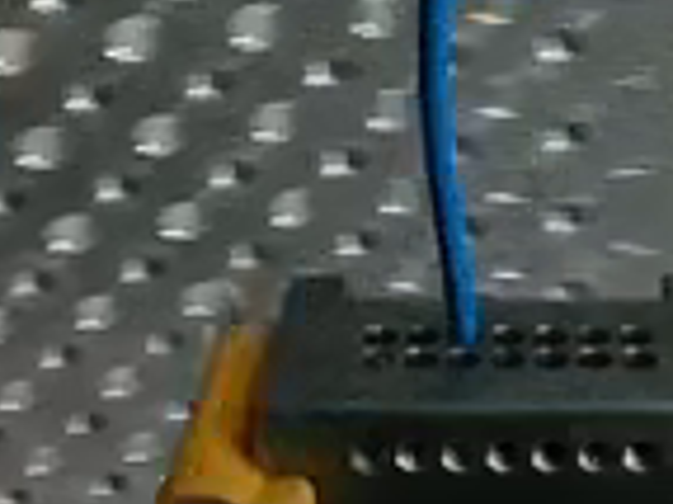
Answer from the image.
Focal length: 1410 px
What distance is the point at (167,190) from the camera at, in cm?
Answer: Approx. 25.5 centimeters.
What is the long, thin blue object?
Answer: A wire or cable
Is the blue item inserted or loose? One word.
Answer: Inserted
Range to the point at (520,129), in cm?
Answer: Approx. 24.9 centimeters.
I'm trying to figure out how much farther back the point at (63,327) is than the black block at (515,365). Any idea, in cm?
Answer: Approx. 15.9 centimeters.
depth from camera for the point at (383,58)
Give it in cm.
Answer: Approx. 23.8 centimeters.
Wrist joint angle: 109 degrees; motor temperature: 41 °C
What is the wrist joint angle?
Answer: 109 degrees
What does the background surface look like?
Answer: It is a grey, metallic-looking surface covered in rows of bumps or holes.
